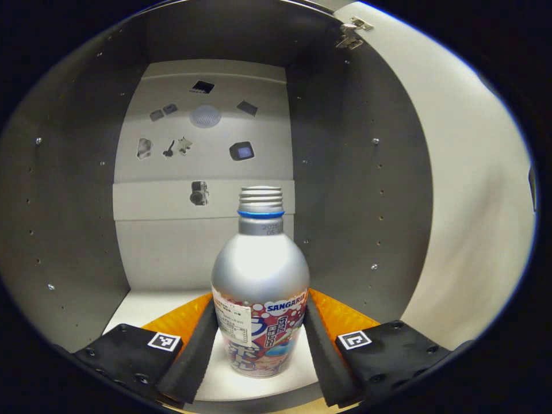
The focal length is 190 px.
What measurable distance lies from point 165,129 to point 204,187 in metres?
0.149

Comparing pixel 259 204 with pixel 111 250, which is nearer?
pixel 259 204

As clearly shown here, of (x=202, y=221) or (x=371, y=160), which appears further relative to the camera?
(x=202, y=221)

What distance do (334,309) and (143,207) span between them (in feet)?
0.976

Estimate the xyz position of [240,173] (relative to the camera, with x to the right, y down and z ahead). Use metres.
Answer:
(-0.060, -0.065, 0.300)

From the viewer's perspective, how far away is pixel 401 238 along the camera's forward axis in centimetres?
14.2

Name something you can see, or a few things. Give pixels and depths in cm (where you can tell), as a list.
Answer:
- bottle [260,287]: 8.6 cm
- open cabinet [65,190]

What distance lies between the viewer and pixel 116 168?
0.221 metres

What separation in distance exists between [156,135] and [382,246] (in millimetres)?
379

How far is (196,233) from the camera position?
0.893ft

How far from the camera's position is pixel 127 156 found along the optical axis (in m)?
0.228

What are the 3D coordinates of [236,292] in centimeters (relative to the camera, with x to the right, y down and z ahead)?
(-2.0, 5.1, 8.6)

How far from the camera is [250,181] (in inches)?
12.02

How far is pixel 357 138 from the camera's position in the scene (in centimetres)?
19.1

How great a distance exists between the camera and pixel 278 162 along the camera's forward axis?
325 millimetres

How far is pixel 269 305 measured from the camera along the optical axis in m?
0.085

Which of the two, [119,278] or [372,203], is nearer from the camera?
[372,203]

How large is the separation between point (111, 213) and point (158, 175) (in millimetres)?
116
